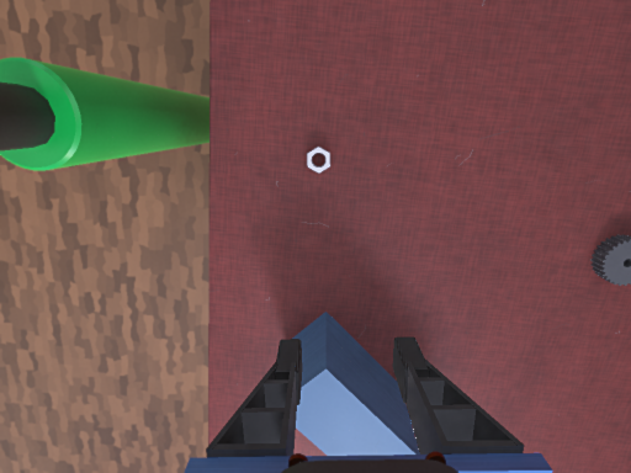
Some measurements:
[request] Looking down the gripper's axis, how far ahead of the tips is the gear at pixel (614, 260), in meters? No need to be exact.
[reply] 0.18 meters.
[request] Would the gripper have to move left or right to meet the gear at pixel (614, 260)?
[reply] Right.
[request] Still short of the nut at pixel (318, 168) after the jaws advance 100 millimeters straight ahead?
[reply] Yes.
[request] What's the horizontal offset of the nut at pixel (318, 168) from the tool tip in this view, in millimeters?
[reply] 12 millimeters left.
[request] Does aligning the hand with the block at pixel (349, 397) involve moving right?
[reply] Yes.
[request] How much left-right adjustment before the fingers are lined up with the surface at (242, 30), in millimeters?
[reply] 75 millimeters left.
